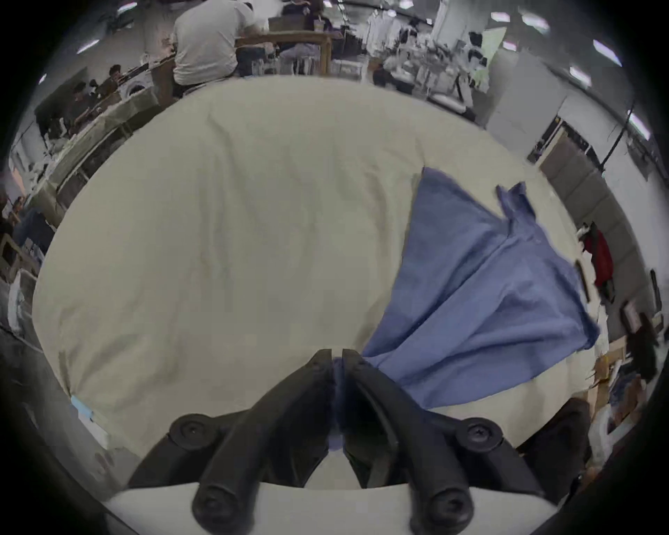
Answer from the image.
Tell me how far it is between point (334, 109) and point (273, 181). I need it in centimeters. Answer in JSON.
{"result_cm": 32.5}

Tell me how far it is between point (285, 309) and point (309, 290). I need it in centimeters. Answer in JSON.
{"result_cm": 2.7}

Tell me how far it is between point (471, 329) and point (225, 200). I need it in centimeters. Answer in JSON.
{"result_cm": 30.7}

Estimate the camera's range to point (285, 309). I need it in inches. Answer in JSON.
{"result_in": 6.4}

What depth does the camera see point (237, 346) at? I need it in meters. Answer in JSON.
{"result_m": 0.142}

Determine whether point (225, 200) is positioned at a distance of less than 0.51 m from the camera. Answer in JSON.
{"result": true}

